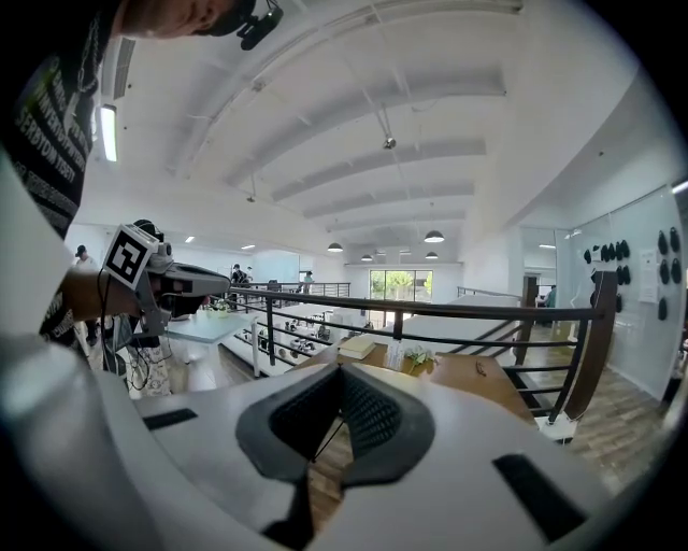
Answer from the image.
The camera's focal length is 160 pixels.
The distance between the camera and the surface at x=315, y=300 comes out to 1.38 m.
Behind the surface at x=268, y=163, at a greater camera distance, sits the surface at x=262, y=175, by 0.80 m.
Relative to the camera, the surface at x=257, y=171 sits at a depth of 2.90 m.
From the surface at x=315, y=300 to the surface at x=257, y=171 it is 3.41 m.
